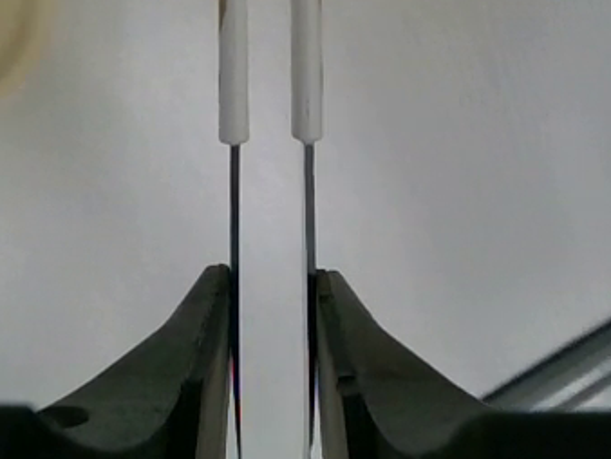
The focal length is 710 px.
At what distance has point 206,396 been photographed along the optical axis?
0.288 ft

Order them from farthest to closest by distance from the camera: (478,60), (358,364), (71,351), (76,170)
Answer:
(478,60) > (71,351) > (76,170) > (358,364)

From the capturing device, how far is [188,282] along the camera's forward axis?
34.3 centimetres

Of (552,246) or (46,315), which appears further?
(552,246)

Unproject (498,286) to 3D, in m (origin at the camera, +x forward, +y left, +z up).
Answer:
(0.402, -0.108, -0.032)

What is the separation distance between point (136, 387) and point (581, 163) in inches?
14.21

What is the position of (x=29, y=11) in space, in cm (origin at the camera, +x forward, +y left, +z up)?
(27.3, 11.0, 8.7)

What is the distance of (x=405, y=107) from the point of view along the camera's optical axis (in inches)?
13.84

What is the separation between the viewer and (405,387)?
86mm

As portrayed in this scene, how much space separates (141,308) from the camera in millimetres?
339

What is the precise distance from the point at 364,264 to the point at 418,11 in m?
0.130

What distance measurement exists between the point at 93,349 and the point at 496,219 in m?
0.221

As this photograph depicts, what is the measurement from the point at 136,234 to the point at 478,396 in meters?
0.224

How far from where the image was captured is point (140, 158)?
318 mm

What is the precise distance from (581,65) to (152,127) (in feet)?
0.752

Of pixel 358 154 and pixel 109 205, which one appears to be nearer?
pixel 109 205

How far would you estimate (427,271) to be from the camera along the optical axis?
0.384m

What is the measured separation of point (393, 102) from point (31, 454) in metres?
0.326

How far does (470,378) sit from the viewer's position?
415 millimetres

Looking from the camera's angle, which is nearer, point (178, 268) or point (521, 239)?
point (178, 268)

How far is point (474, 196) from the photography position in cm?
37.9

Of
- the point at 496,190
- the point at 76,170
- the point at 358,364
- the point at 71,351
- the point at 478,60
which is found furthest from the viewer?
the point at 496,190

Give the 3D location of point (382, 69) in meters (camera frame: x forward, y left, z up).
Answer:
(0.342, -0.037, 0.078)
